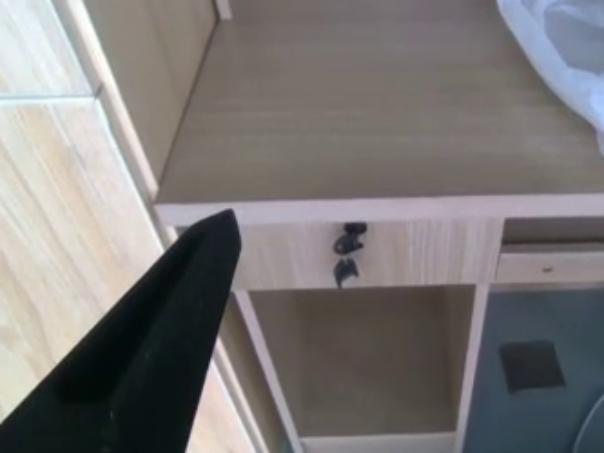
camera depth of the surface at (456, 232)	582 mm.
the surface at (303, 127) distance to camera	623 mm.
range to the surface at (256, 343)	768 mm.
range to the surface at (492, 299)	1227 mm.
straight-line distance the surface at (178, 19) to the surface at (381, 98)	221 mm.
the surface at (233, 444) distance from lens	913 mm.
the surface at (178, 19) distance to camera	652 mm.
